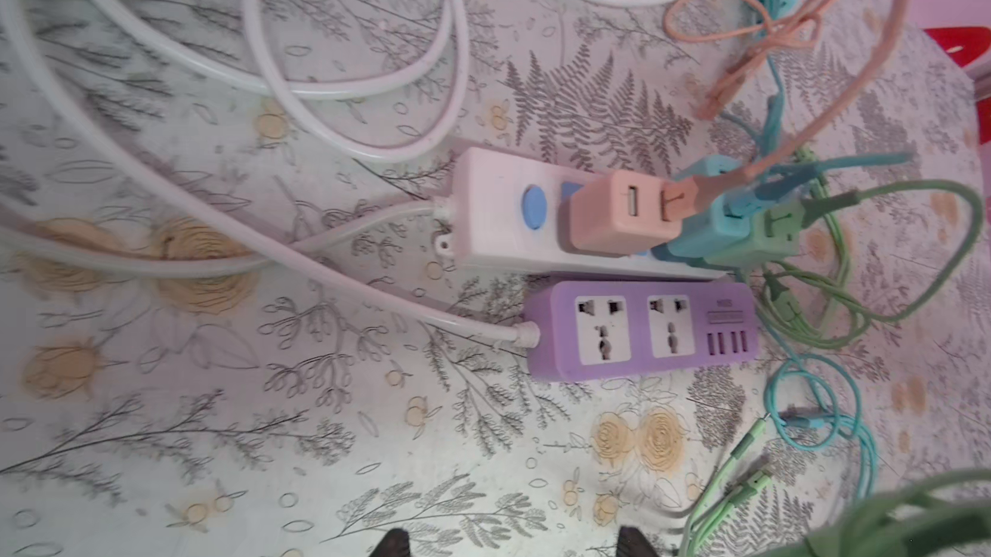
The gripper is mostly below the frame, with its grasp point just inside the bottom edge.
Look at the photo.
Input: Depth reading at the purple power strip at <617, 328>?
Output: It's about 8.6 in away.
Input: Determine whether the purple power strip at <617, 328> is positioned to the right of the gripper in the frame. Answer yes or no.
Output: yes
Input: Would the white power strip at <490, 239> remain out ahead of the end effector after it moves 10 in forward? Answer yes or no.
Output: no
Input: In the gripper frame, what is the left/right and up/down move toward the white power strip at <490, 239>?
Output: It's 0.4 in left and 1.4 in up in the gripper's frame.
